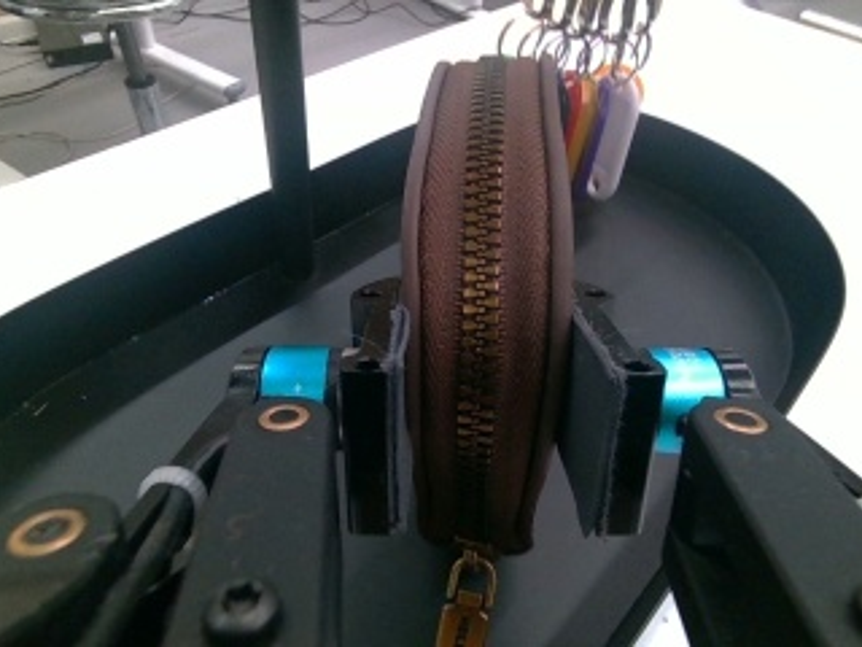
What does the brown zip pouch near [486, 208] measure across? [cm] I'd say 2.6 cm.
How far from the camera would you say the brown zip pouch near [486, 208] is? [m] Close to 0.092 m.
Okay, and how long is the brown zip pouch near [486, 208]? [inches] It measures roughly 3.5 in.
